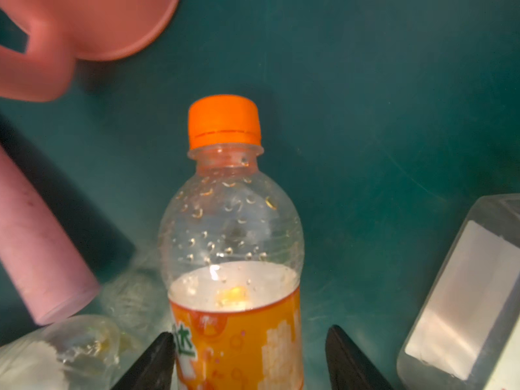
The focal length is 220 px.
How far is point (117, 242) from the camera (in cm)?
12.4
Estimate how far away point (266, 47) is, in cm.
12.4
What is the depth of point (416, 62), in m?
0.133
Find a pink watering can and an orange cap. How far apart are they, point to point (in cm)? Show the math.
Pink watering can: at (97, 30), depth ≈ 9.3 cm
Orange cap: at (223, 117), depth ≈ 8.8 cm
Difference across the image ≈ 6.5 cm
Depth difference = 9.3 − 8.8 = 0.5 cm
Straight-line distance = √(difference across the image² + depth difference²) = √(6.5² + 0.5²) = 6.5 cm
